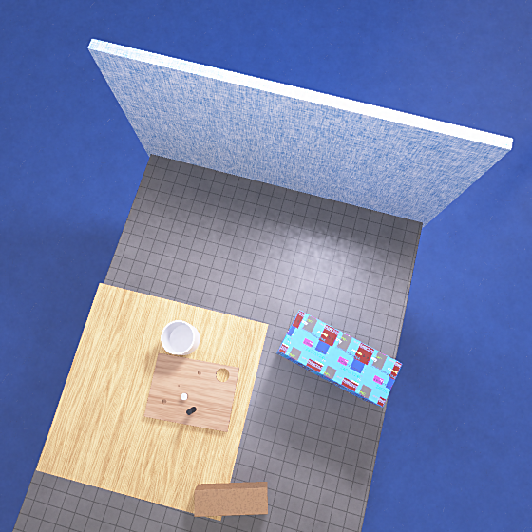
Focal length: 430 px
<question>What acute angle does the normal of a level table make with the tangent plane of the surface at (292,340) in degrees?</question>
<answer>89 degrees.</answer>
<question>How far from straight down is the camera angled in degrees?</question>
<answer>13 degrees.</answer>
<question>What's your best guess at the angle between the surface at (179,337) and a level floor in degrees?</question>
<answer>0 degrees.</answer>
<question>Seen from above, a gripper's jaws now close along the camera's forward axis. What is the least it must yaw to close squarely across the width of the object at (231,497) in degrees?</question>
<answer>2 degrees.</answer>
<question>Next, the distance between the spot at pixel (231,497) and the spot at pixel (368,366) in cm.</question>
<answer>38.4 cm.</answer>
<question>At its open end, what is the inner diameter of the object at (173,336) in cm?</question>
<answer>6.6 cm.</answer>
